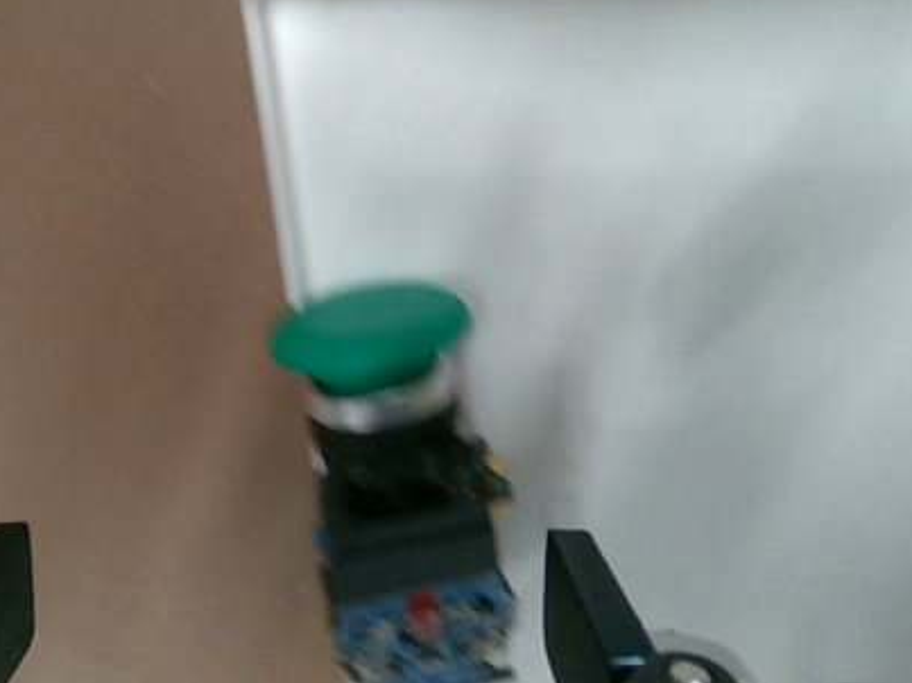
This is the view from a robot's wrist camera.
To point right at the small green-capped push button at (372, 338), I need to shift 15 mm to the right and 32 mm up.
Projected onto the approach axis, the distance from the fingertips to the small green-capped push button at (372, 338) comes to 38 mm.
